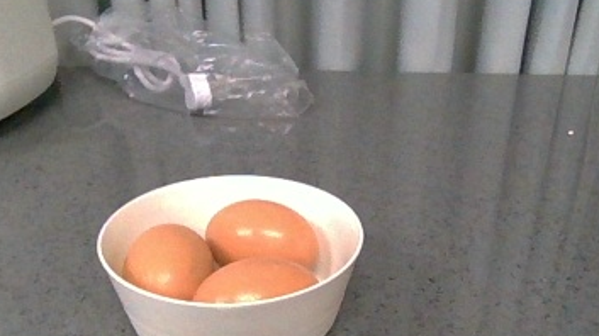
the plastic bag at pixel (177, 67) physical width - 70 millimetres
the top egg at pixel (255, 228) distance to camera - 324 millimetres
spatial distance the plastic bag at pixel (177, 67) to the top egg at pixel (255, 228) - 326 millimetres
